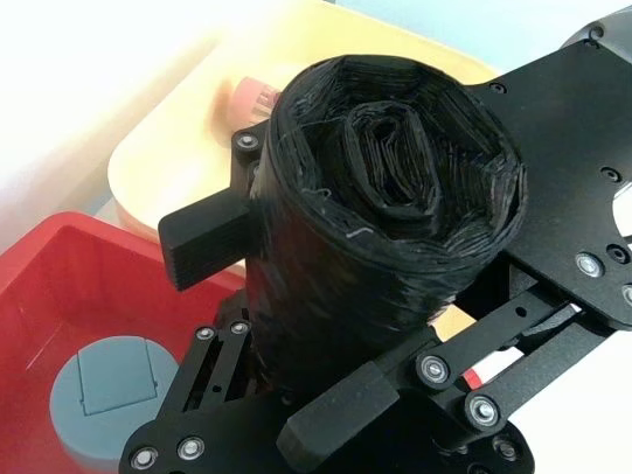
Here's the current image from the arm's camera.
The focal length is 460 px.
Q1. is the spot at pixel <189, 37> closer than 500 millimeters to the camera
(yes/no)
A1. Yes

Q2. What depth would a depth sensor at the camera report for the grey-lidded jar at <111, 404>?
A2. 164 millimeters

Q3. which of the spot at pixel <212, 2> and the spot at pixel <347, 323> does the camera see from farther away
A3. The spot at pixel <212, 2>

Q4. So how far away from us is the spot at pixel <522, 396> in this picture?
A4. 76 millimeters

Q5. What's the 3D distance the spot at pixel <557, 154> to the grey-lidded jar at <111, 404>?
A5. 163 millimeters

